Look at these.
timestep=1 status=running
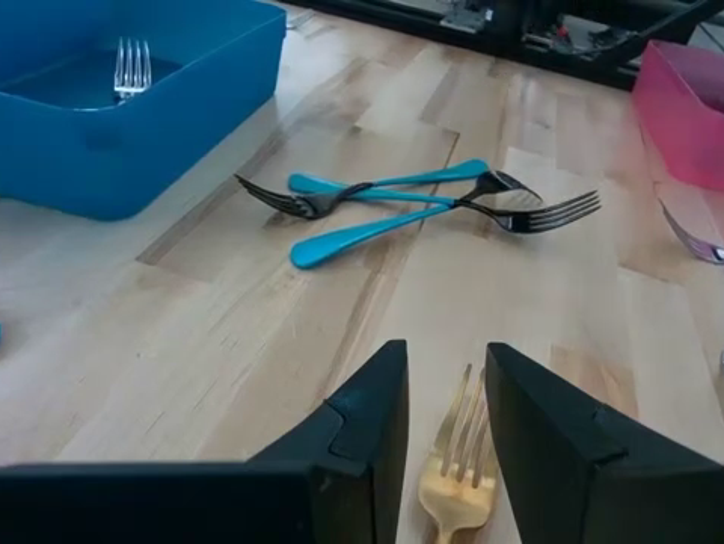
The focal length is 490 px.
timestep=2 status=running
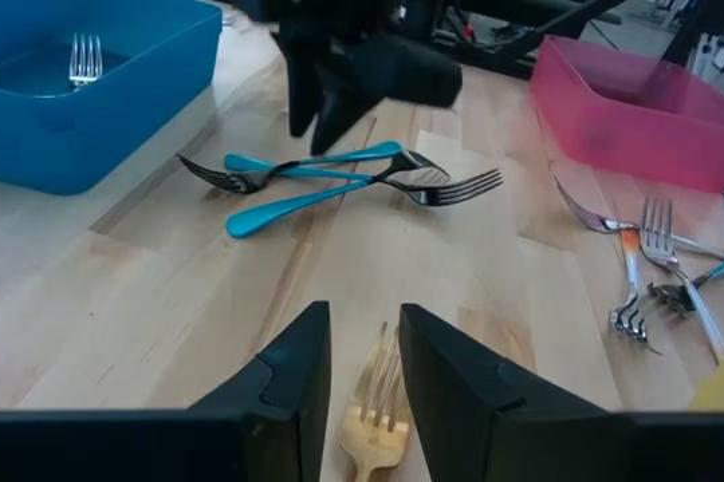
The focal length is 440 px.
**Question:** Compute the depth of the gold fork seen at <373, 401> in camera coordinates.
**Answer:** about 19.9 centimeters

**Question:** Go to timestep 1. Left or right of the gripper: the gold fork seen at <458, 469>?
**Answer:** right

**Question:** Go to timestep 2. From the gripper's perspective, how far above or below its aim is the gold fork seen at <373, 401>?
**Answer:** 8.0 centimeters down

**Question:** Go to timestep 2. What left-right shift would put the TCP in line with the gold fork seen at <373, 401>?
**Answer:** 1.1 centimeters right

